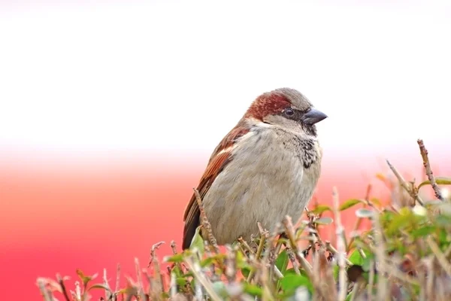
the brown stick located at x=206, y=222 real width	0.4 cm.
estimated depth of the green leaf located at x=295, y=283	56.7 cm.
